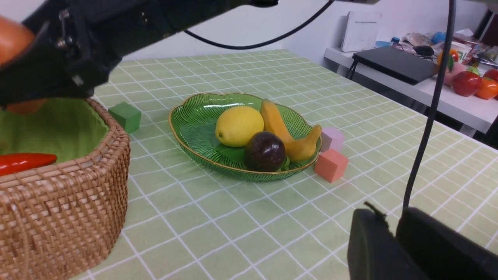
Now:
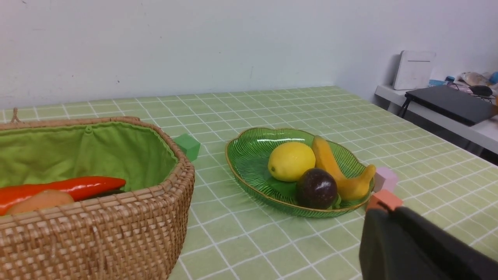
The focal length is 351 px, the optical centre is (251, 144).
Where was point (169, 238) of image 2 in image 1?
[105, 211]
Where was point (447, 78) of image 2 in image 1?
[393, 39]
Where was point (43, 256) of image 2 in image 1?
out of view
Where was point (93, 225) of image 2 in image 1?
[11, 203]
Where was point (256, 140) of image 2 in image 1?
[203, 107]
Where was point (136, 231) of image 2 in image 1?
[65, 206]
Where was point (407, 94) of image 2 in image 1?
[354, 55]
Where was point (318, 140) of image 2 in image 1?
[267, 104]
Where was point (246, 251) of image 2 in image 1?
[194, 218]
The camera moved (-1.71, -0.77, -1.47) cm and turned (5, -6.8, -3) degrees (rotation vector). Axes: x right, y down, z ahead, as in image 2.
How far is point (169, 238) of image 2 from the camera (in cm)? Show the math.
Match in image 1: (105, 211)
Lens distortion: small
With the camera's turn undone = (105, 211) rotated by (-5, 6.8, 3) degrees = (146, 233)
Parallax in x = 146 - 169 = -23 px
Pixels from centre = 146 - 251 = -105 px
Depth = (focal length × move right - pixels from centre × move ahead) / parallax = (351 × (-1.71) - (-105) × (-1.47)) / (-23) = (-600.21 - 154.35) / (-23) = -754.56 / (-23) = 32.8 cm
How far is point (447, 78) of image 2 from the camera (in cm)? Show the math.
Match in image 1: (393, 39)
Lens distortion: small
With the camera's turn undone = (393, 39) rotated by (-5, 6.8, 3) degrees = (445, 75)
Parallax in y = 75 - 78 = -3 px, too small to triangulate
Depth ≈ 153.9 cm
